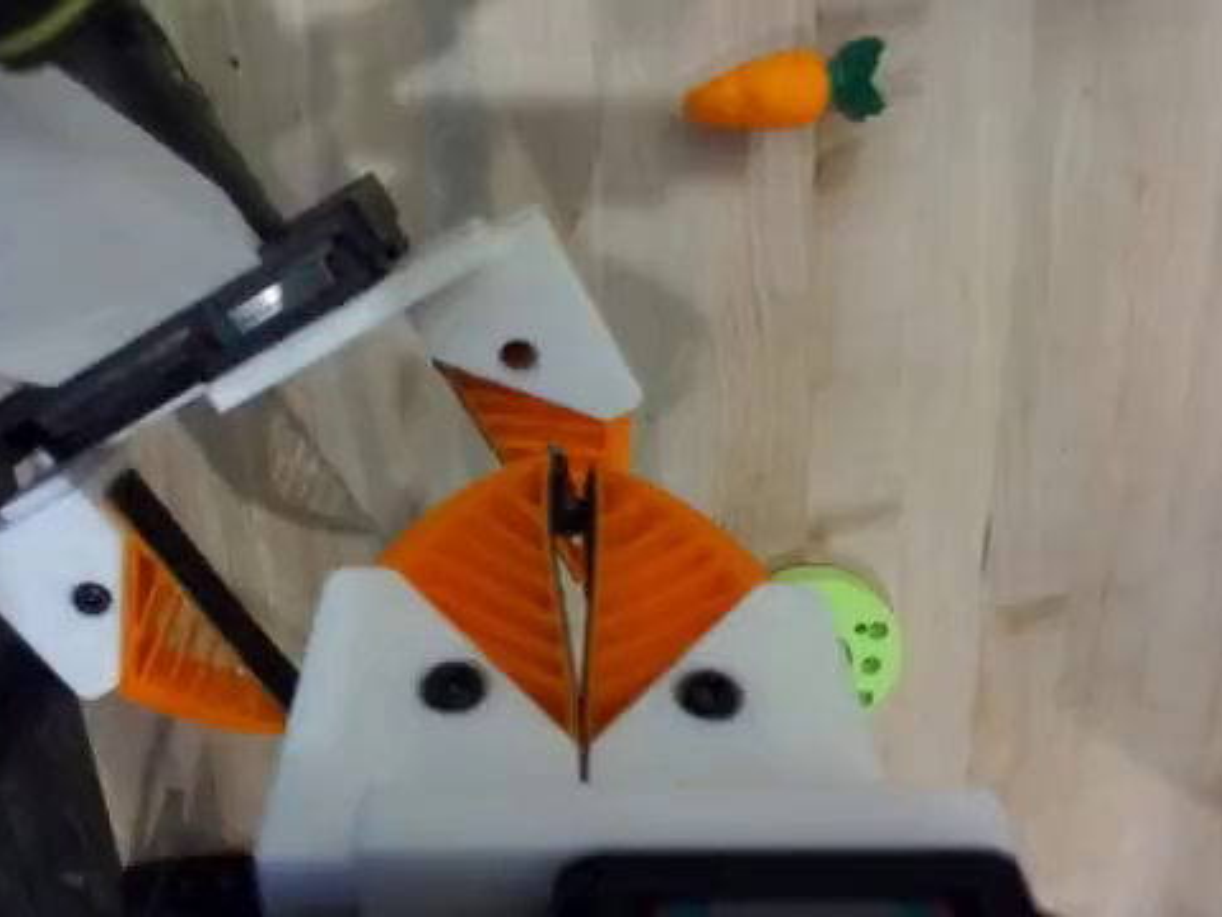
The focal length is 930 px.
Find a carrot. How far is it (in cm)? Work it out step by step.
Pixel: (782, 87)
Endpoints: (689, 98), (871, 77)
Span in the image = √((871 - 689)² + (98 - 77)²) = 183 px
True span ≈ 6.9 cm
Depth = focal length · true span / span in the image = 930 · 6.9 / 183 = 35.1 cm
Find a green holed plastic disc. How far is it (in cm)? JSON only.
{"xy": [866, 622], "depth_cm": 44.2}
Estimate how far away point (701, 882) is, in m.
0.100
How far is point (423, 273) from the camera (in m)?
0.204
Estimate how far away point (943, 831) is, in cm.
10.2
